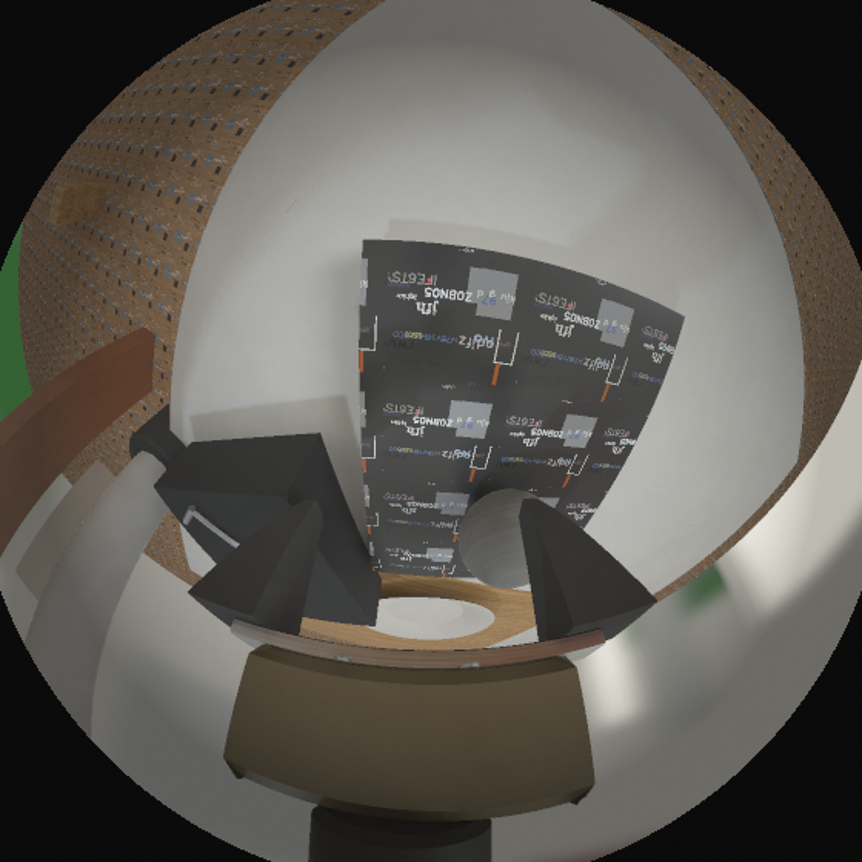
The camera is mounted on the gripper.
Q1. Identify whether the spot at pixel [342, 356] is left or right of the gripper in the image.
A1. That's left.

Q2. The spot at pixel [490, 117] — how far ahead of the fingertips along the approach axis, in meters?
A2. About 0.06 meters, forward only.

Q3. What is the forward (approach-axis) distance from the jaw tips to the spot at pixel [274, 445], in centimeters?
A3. About 5 centimeters.

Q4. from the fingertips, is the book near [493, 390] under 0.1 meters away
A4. Yes

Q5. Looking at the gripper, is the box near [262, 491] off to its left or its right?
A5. Easy: left.

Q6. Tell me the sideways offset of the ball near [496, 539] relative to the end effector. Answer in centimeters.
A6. Should be 4 centimeters to the right.

